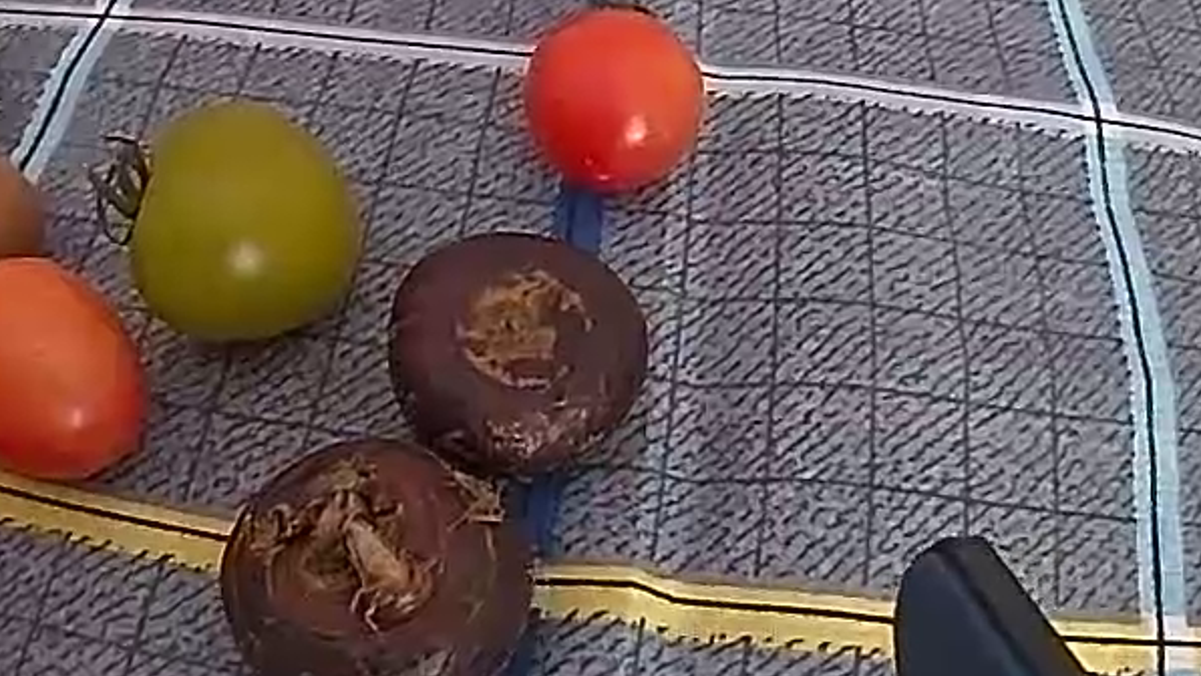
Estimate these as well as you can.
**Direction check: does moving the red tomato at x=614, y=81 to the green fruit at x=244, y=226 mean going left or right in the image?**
left

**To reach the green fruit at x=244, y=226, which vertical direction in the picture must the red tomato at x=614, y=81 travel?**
down

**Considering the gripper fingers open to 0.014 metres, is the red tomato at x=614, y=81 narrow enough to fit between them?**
no

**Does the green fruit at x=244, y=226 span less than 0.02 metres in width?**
no

